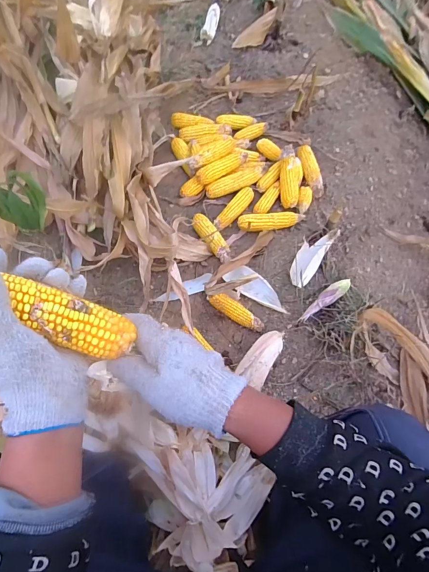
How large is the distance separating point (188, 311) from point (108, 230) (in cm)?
32.8

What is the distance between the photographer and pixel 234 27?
1.424m

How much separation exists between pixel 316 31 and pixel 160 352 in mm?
1576

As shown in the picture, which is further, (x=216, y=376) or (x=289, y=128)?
(x=289, y=128)

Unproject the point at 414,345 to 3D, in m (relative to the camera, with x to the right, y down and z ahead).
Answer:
(0.465, 0.146, 0.783)

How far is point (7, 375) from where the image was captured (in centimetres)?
23.5

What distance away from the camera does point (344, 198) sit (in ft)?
3.468

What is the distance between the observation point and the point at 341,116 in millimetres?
1214

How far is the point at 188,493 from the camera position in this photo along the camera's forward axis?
58.3cm

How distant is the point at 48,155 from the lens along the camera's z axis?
96.0cm

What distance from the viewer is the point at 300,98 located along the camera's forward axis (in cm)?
111.5

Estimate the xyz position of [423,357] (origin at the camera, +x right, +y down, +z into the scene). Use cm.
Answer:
(48.7, 17.5, 78.4)

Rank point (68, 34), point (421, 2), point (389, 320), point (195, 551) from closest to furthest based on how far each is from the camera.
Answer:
point (195, 551) < point (389, 320) < point (68, 34) < point (421, 2)

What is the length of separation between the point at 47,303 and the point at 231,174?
35.36 inches

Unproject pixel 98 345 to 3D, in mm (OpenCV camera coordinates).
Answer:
(-110, 57, 290)

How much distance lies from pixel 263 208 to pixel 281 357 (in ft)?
1.521

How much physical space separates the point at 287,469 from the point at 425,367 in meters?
0.665

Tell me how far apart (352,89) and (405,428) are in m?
1.319

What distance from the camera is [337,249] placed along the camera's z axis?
0.991 m

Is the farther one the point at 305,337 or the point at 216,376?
the point at 305,337

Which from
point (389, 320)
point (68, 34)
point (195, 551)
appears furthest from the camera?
point (68, 34)

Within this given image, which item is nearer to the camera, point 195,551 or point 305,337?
point 195,551

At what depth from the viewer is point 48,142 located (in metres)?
0.971
